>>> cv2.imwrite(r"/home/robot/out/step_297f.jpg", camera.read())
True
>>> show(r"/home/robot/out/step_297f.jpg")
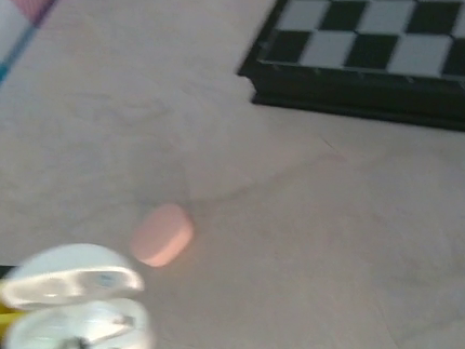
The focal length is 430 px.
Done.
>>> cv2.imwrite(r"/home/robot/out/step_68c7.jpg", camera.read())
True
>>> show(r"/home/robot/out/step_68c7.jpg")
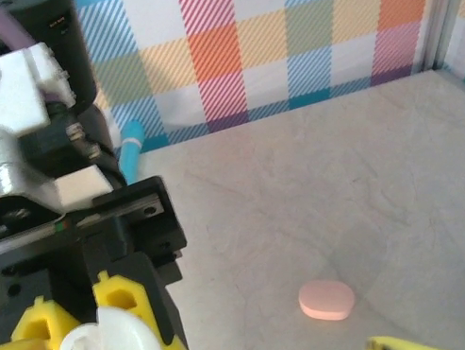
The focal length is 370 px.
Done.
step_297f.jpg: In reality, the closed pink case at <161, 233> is 5.8 cm wide.
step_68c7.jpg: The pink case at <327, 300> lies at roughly 40.6 cm from the camera.
